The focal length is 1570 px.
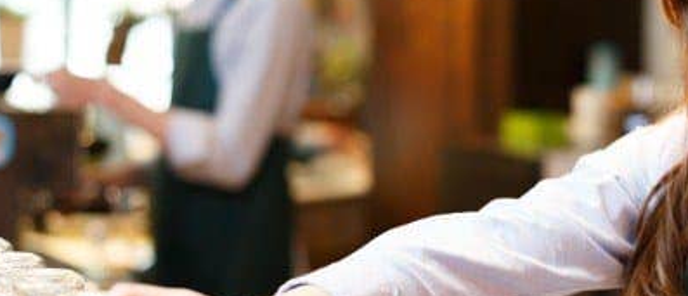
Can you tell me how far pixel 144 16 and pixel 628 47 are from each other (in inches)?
166

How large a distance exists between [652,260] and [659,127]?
17cm

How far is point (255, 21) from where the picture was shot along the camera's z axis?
3638 millimetres

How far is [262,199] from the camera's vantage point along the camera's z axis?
382 centimetres

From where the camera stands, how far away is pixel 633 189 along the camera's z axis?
73.3 inches

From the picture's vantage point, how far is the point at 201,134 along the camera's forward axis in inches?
143

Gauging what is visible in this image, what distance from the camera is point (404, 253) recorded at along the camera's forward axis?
5.53 feet

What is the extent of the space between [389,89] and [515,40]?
1.57ft

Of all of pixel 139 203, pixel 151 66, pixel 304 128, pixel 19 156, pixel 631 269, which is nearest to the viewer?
pixel 631 269

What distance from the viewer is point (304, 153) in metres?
6.03

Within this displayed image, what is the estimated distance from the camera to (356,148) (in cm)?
664

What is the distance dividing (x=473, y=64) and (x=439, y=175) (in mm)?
359

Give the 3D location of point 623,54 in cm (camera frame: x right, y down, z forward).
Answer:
(89, -30, 500)

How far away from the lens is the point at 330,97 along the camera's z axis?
788 cm

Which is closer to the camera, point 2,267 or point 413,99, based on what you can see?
point 2,267

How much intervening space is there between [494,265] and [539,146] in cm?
275

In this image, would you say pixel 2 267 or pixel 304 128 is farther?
pixel 304 128

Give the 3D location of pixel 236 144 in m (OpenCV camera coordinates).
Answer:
(-0.25, -0.01, 3.64)

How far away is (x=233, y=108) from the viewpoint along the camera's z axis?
364 centimetres

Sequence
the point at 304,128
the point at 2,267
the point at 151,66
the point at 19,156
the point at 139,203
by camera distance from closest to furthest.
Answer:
the point at 2,267, the point at 19,156, the point at 139,203, the point at 304,128, the point at 151,66

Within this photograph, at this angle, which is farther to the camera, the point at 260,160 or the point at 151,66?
the point at 151,66

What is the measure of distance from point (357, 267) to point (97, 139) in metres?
3.32

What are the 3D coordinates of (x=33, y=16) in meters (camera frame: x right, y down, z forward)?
(-1.82, -0.78, 9.37)
